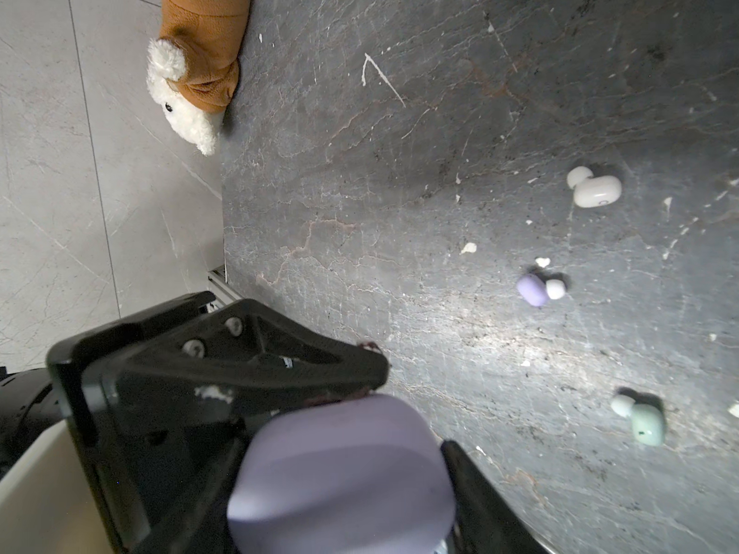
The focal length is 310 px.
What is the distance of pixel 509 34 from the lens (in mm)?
215

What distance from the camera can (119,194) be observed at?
50.8 cm

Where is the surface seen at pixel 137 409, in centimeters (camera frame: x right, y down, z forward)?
(-7.0, 3.7, 8.7)

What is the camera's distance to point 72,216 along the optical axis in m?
0.47

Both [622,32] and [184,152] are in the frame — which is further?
[184,152]

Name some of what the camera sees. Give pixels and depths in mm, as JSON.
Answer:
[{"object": "lavender charging case", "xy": [337, 478], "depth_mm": 72}]

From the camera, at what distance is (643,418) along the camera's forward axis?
0.629ft

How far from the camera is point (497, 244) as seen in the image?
0.795 feet

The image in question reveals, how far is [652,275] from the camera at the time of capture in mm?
190

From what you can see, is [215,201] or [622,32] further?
[215,201]

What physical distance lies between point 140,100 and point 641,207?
66.9cm

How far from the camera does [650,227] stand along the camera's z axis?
0.19 m

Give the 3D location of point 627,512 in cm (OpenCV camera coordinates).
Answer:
(16.5, 14.2, 21.6)

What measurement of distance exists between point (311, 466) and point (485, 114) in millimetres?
241

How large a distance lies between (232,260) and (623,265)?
1.826ft

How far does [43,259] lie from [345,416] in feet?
2.13

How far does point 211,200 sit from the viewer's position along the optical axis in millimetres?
627

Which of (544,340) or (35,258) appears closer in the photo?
(544,340)
